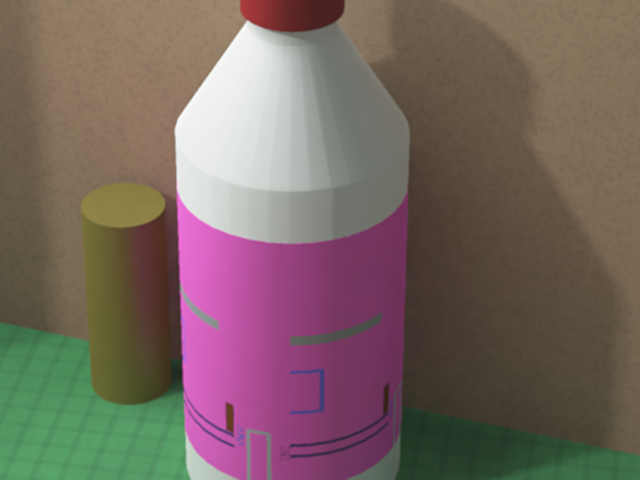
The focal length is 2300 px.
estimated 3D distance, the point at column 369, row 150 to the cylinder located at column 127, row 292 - 0.123 m
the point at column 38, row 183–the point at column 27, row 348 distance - 0.062 m
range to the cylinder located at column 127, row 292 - 0.745 m
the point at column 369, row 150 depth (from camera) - 0.659 m
